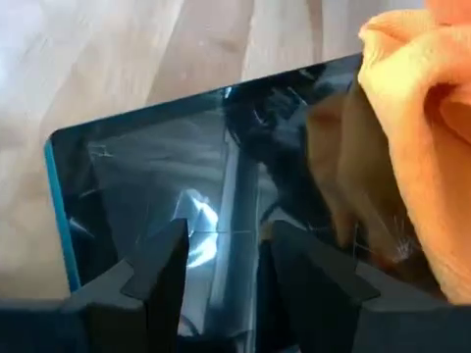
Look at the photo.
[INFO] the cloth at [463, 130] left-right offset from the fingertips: Right: 11.1cm.
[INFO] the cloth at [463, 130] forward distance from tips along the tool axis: 4.6cm.
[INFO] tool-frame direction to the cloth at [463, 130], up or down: Up.
